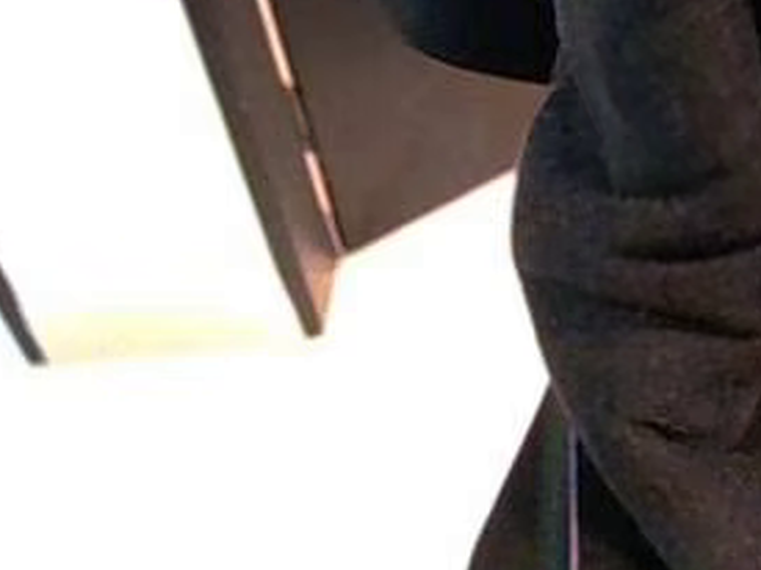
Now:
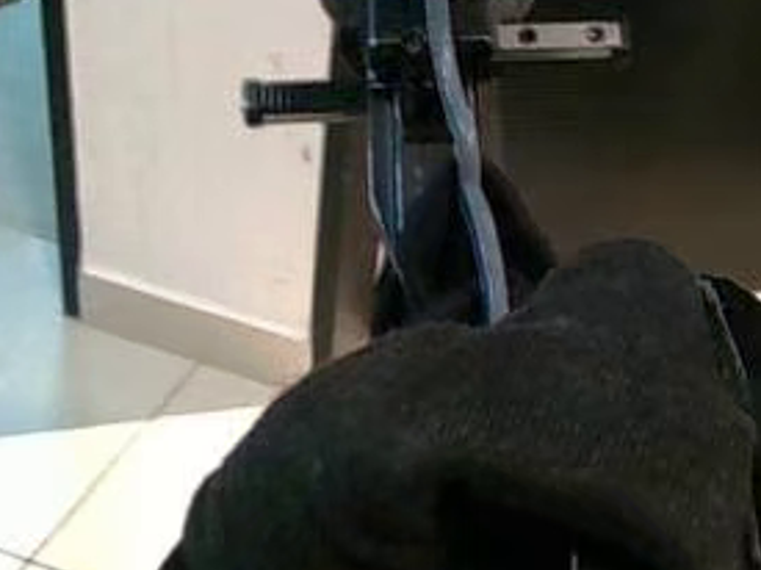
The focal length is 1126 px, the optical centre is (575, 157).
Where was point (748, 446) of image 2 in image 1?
on the gripper
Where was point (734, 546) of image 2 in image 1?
on the gripper
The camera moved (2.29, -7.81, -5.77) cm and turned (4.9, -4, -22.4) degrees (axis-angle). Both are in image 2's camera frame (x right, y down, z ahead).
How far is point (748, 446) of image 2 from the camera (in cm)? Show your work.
In image 1: it moves with the camera, so can't triangulate
Depth ≈ 7.7 cm
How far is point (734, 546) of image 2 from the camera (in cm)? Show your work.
In image 1: it moves with the camera, so can't triangulate
Depth ≈ 7.0 cm
